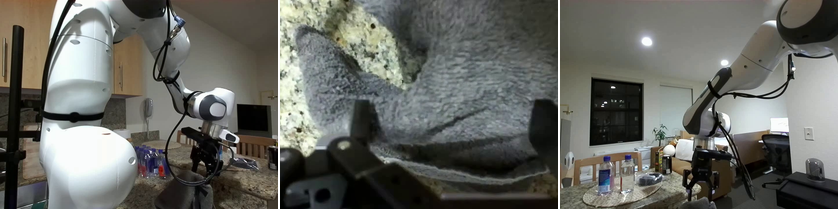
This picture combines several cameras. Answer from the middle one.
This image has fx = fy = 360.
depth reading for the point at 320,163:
11.7 centimetres.
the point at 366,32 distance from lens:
31.8 centimetres.
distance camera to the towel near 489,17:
16.1 centimetres.
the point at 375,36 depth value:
32.1 centimetres.
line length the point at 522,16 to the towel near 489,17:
1.5 centimetres.
